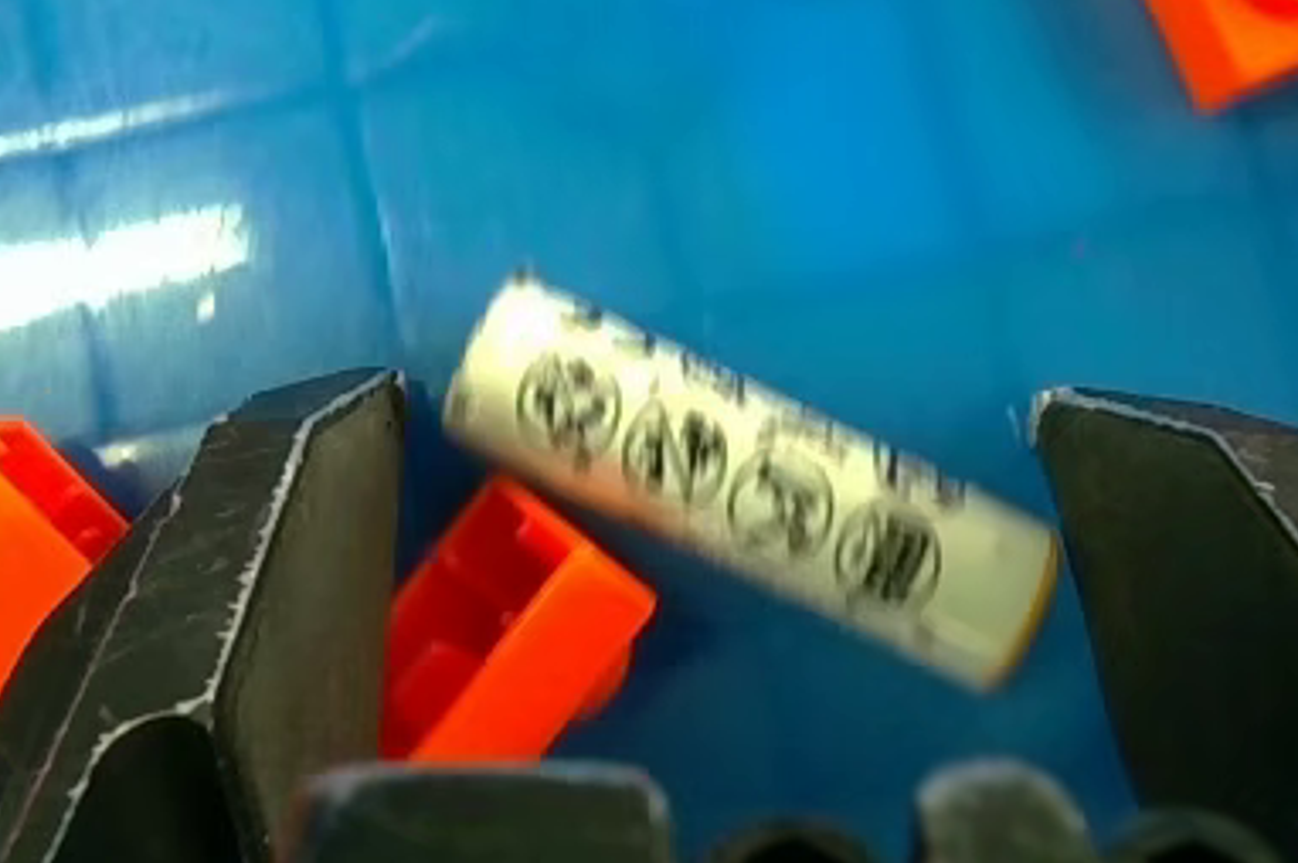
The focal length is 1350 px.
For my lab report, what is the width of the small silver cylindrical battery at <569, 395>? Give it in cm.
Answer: 1.3 cm
